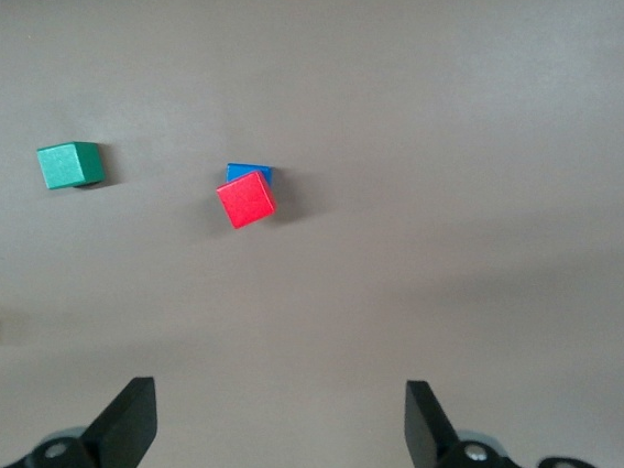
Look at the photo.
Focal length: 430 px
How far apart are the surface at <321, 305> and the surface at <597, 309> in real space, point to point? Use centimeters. 37.2
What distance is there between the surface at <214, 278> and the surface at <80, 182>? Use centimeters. 20.1
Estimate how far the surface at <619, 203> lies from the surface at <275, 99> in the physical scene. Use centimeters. 46.3
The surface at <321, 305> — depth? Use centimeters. 57.6
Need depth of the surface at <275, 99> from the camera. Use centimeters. 53.8
